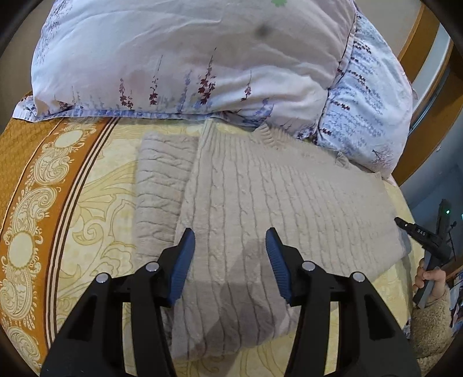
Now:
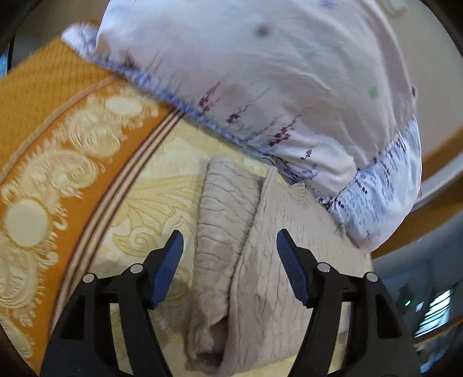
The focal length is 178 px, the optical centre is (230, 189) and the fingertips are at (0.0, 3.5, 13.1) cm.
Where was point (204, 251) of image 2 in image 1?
[138, 220]
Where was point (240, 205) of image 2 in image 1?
[173, 166]
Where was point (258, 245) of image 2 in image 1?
[198, 199]
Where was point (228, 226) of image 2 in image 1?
[158, 189]
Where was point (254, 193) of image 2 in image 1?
[190, 151]
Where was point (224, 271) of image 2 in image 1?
[161, 235]
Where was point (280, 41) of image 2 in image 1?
[147, 15]
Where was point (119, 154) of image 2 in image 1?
[69, 173]
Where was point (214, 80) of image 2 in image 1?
[117, 79]
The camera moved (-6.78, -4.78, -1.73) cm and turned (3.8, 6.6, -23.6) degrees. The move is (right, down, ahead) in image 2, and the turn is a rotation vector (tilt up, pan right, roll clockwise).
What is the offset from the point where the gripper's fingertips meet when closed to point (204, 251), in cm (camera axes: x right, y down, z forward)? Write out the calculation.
In image 1: (138, 220)
Lens distortion: too large to triangulate
Depth ≈ 12.9 cm
Right of the camera ≈ -2.0 cm
Down from the camera ≈ 4.7 cm
Offset = (right, down, depth) - fingertips = (-2.0, 4.7, 12.9) - (0.0, 3.5, 13.1) = (-2.0, 1.2, -0.2) cm
Between the fingers? maybe
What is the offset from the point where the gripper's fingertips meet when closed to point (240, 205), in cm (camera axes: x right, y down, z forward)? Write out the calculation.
In image 1: (173, 166)
Lens distortion: small
Corrected for the turn = (173, 166) rotated by (-3.8, -6.6, 23.6) degrees = (163, 151)
Parallax in x = 163 - 240 = -77 px
Pixels from centre = 163 - 230 = -67 px
Depth = (focal length * move right - pixels from centre * move ahead) / parallax = (178 * (-6.78) - (-67) * (-1.73)) / (-77) = (-1206.84 - 115.91) / (-77) = -1322.75 / (-77) = 17.2 cm
Right of the camera = (x - centre x) * depth / focal length = (240 - 230) * 17.2 / 178 = 1.0 cm
Down from the camera = (y - centre y) * depth / focal length = (205 - 189) * 17.2 / 178 = 1.5 cm
Offset = (right, down, depth) - fingertips = (1.0, 1.5, 17.2) - (0.0, 3.5, 13.1) = (1.0, -2.0, 4.1) cm
Between the fingers? no
